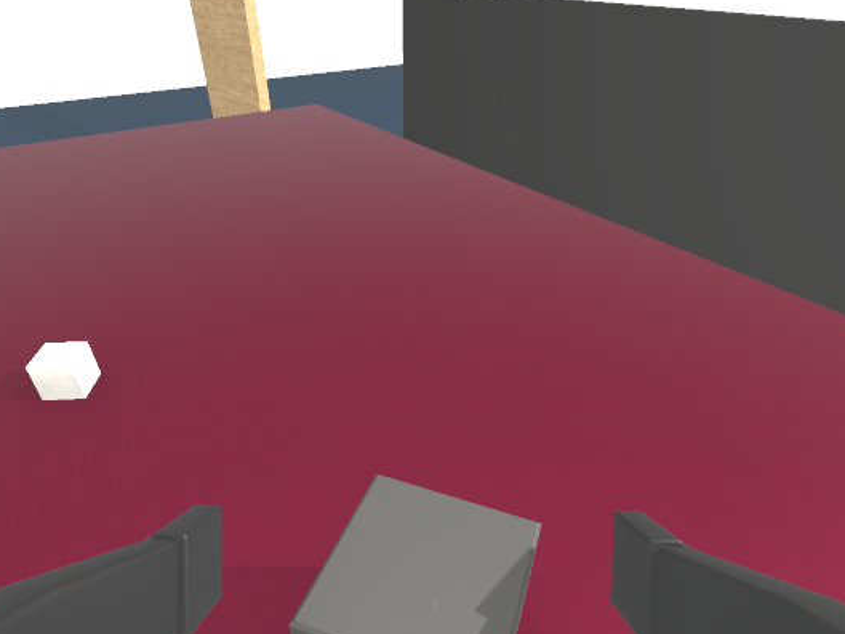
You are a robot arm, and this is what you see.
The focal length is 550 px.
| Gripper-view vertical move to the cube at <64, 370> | Up. |
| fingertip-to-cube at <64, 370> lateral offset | Left: 17.4 cm. |
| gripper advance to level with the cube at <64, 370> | 12.7 cm. |
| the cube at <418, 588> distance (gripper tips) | 0.8 cm. |
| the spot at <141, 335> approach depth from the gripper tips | 18.5 cm. |
